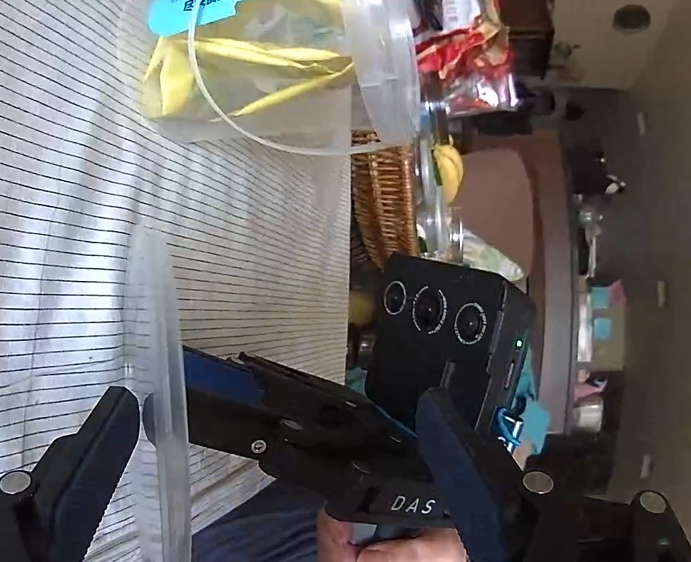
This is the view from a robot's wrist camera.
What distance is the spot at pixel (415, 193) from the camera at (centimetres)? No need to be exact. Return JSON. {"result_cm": 46}
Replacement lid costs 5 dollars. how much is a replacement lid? 5 dollars
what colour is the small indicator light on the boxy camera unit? The indicator light is green.
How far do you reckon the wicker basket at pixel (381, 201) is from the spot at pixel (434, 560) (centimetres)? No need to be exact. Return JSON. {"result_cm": 37}
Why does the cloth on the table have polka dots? It doesn't have polka dots; it's patterned with thin dark lines.
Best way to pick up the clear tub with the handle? Lift it gently by its thin handle or grip the rim without squeezing the soft plastic walls.
